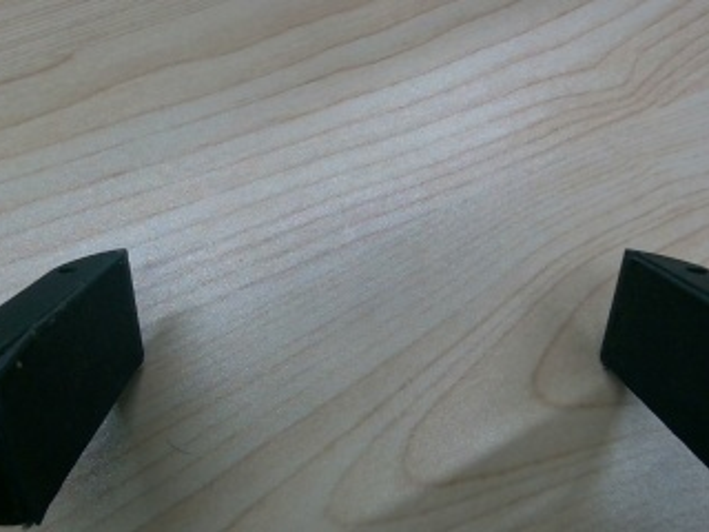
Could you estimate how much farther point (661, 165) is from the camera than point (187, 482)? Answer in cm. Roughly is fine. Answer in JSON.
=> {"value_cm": 3}
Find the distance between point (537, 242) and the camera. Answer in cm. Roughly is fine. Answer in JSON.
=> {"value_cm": 10}
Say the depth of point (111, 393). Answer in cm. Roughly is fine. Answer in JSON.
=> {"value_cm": 7}
